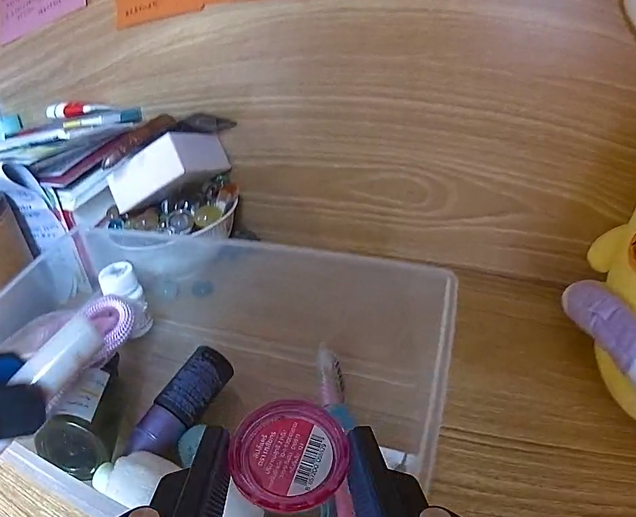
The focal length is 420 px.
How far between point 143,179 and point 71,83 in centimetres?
17.8

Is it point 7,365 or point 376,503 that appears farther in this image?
point 7,365

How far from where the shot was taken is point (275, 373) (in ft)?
0.80

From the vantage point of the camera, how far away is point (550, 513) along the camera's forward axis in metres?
0.16

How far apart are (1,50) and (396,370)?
0.52 metres

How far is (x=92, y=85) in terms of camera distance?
339 millimetres

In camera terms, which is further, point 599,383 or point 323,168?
point 323,168

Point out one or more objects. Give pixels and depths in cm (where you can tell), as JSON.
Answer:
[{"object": "clear plastic bin", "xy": [441, 362]}, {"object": "purple bottle", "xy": [178, 403], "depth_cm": 19.4}, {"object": "round pink jar", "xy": [290, 453], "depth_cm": 11.0}]

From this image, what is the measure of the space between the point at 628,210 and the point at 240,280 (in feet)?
0.95

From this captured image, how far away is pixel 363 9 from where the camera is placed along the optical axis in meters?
0.25

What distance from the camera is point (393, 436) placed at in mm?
204

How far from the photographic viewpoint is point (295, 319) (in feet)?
0.83

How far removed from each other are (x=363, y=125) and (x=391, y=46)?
2.52 inches

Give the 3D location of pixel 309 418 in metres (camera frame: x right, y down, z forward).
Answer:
(-0.002, 0.047, 0.118)

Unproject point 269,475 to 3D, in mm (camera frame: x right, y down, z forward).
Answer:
(-13, 61, 105)

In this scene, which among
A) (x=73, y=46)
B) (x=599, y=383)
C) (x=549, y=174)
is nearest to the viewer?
(x=599, y=383)

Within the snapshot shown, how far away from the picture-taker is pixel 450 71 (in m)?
0.26

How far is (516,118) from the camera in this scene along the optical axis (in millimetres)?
258
